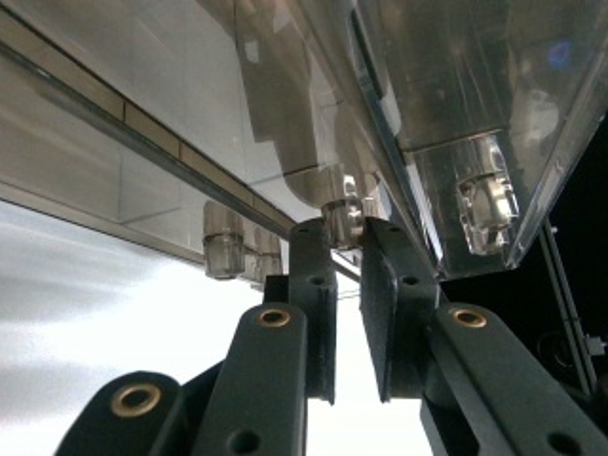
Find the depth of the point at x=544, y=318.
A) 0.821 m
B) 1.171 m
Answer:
B
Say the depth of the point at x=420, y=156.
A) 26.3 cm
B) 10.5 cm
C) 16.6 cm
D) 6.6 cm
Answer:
D
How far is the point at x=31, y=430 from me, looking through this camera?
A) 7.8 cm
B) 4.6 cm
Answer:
A
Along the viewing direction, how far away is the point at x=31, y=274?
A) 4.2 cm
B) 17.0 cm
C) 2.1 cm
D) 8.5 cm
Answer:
D
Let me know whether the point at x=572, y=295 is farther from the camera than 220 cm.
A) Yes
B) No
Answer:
B
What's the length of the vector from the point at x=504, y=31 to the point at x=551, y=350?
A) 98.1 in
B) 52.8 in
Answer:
B
